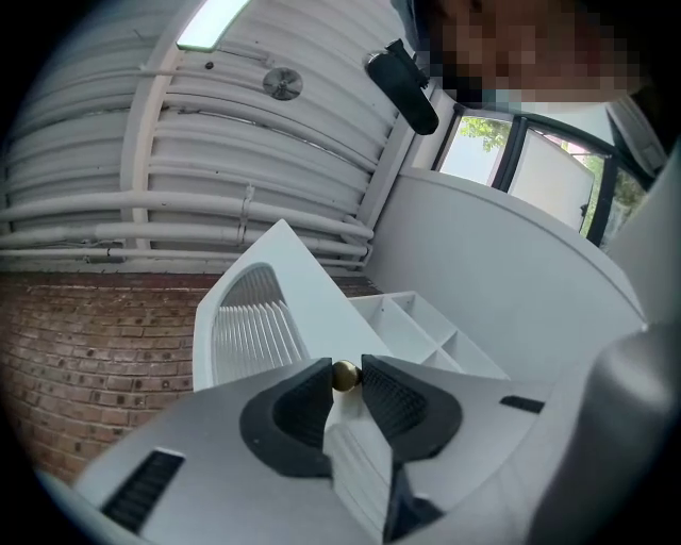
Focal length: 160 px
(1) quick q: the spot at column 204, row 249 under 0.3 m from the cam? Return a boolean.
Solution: False
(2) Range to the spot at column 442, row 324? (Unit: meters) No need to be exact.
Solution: Around 0.76 m.
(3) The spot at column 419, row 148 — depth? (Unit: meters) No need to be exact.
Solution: Around 1.16 m.
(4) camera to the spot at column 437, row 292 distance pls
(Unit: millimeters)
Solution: Around 1089 mm.
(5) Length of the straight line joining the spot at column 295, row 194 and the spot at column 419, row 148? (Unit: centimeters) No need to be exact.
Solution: Around 119 cm.
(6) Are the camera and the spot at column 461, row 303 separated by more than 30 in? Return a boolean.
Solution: True
